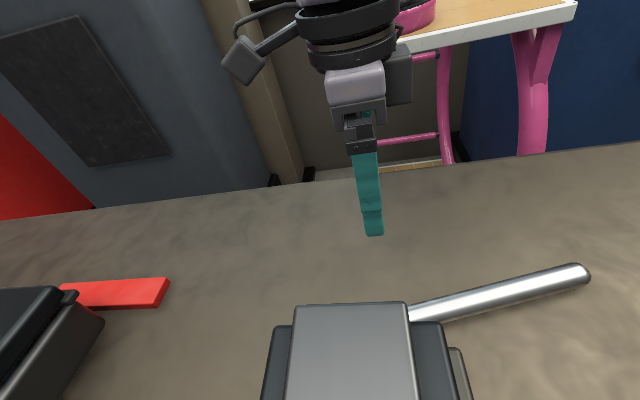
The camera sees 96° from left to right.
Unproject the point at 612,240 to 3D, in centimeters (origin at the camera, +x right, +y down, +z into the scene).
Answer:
(35.2, 4.9, 35.0)

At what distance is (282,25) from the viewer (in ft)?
4.601

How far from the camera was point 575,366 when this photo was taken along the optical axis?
0.887 feet

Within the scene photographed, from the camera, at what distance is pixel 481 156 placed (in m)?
1.323

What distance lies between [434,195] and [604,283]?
219mm

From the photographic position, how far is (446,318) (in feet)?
1.012

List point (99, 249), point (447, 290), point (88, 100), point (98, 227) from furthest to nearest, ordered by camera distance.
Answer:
point (88, 100), point (98, 227), point (99, 249), point (447, 290)

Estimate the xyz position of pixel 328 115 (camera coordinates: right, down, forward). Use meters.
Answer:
(0.050, -0.495, 1.704)

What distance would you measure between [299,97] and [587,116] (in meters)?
1.243

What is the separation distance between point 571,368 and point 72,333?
1.831 feet

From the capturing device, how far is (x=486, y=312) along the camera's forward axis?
1.055 ft

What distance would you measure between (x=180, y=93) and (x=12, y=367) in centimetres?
95.4

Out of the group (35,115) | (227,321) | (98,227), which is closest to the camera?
(227,321)

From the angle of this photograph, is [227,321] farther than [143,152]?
No

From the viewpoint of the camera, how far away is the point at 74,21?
900mm

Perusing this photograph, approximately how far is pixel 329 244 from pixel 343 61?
0.296 m

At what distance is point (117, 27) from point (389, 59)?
1.093 metres

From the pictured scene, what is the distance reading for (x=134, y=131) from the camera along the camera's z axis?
1159 millimetres

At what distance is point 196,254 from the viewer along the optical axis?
0.486 meters

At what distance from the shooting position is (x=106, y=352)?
0.388 meters

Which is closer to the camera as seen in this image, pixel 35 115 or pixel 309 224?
pixel 309 224

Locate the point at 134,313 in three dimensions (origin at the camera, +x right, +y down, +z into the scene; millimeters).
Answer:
(-271, 166, 425)

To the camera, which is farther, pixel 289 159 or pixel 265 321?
pixel 289 159
